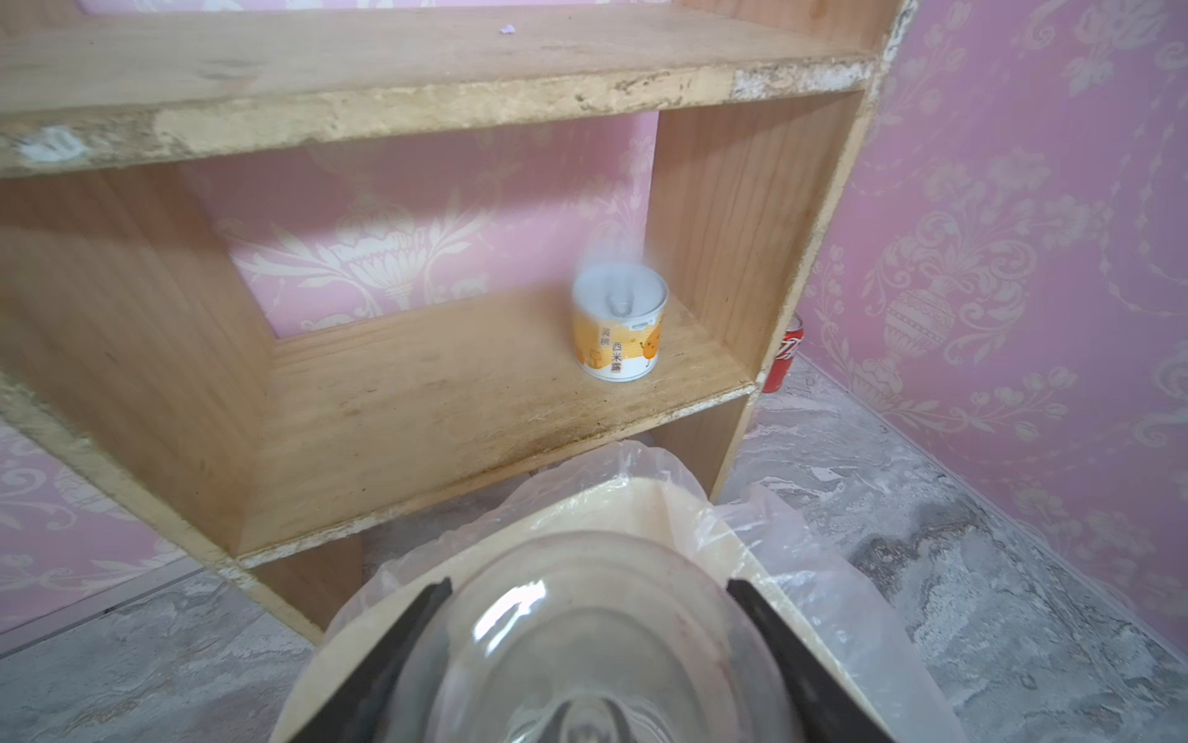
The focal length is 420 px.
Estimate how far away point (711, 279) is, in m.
0.37
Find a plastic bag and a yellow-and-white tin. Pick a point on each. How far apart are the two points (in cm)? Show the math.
Plastic bag: at (843, 607), depth ≈ 18.2 cm
Yellow-and-white tin: at (620, 292), depth ≈ 32.7 cm
Offset across the image ≈ 17.5 cm
Depth offset = 32.7 - 18.2 = 14.5 cm
Total distance = sqrt(offset across the image^2 + depth offset^2) = sqrt(17.5^2 + 14.5^2) = 22.7 cm
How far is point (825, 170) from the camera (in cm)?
24.5
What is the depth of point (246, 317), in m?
0.33
